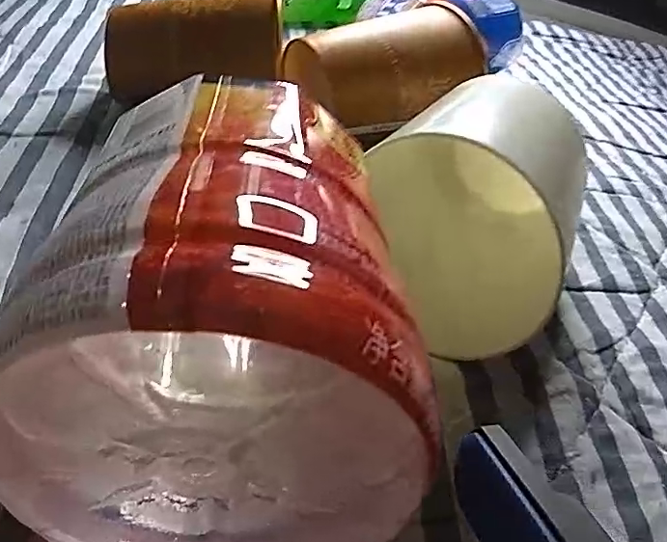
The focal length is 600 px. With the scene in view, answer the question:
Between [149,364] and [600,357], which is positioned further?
[600,357]

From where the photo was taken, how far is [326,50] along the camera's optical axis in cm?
26.2

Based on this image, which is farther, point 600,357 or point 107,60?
point 107,60

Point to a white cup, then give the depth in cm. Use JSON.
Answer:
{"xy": [483, 224], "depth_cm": 16.9}

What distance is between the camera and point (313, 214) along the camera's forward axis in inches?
4.07

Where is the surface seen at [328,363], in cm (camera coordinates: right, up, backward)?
(-0.1, -1.3, -8.5)

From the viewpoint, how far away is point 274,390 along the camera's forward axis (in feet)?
0.286

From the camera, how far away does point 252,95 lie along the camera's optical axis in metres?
0.138

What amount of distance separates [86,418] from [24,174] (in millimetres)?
189

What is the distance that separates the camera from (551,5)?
0.723m

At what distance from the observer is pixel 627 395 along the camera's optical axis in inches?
7.90

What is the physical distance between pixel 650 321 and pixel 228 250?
0.221 meters

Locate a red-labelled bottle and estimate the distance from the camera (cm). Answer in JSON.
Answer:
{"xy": [232, 320], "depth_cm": 8.1}

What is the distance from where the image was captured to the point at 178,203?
0.094 m

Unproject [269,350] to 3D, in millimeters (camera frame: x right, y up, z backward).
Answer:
(-9, -11, -83)

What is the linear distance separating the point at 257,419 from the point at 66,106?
26.5 cm

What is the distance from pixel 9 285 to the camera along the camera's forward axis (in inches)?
7.15

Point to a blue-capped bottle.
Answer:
[478,16]

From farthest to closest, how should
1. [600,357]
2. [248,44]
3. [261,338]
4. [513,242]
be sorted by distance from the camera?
[248,44] > [600,357] > [513,242] > [261,338]
